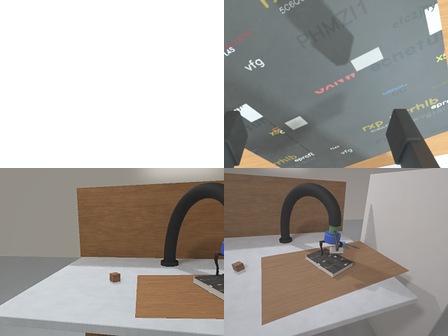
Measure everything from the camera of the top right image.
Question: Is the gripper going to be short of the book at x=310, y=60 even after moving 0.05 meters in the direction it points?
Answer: no

